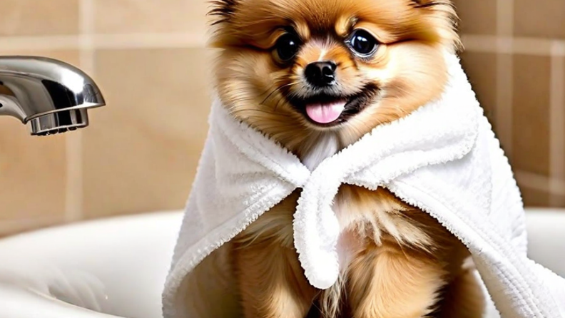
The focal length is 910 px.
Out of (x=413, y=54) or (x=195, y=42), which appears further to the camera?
(x=195, y=42)

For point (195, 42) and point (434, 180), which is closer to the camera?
point (434, 180)

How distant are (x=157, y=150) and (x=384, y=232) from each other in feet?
2.02

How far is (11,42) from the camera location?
1.03 meters

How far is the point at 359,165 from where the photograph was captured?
0.54 metres

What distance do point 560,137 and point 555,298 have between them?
51cm

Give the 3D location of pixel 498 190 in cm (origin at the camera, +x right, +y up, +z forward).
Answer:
(15, -2, 66)

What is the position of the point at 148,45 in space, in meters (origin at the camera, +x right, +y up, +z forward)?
(-0.17, 0.14, 1.12)

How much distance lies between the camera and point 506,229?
0.64 m

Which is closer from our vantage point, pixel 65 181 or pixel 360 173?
pixel 360 173

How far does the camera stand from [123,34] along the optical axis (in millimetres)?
1101

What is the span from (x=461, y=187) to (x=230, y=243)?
16 centimetres

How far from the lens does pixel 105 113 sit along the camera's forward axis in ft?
3.62

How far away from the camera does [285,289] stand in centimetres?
59

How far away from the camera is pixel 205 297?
0.66 meters

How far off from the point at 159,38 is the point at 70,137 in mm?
166

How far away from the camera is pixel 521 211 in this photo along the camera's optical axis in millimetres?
701

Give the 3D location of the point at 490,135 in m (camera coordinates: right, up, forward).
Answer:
(0.15, 0.02, 0.65)

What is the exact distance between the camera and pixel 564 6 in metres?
1.10

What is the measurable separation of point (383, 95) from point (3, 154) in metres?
0.63

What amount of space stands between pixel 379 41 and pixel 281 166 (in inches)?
3.7
